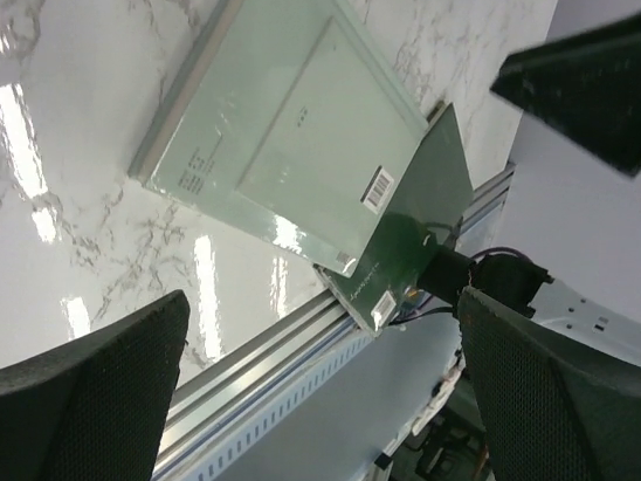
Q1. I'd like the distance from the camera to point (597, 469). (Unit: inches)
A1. 2.8 inches

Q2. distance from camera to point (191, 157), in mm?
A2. 231 millimeters

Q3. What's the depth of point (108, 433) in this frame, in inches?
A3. 3.7 inches

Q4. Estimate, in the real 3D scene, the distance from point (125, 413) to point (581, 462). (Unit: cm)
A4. 9.2 centimeters

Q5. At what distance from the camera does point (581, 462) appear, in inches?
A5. 3.0 inches

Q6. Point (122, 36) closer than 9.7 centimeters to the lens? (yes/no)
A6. no

